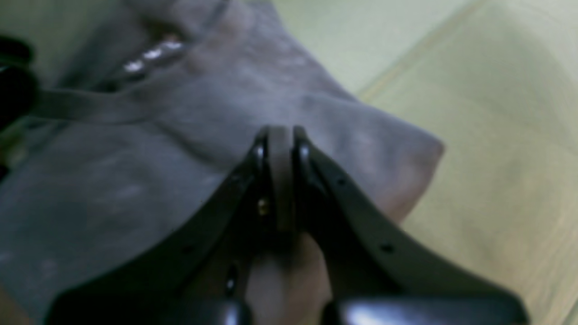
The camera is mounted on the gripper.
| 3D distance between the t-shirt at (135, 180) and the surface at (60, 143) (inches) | 2 |
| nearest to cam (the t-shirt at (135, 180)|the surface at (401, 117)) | t-shirt at (135, 180) |
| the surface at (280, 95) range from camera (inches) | 7 |
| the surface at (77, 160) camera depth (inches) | 6 |
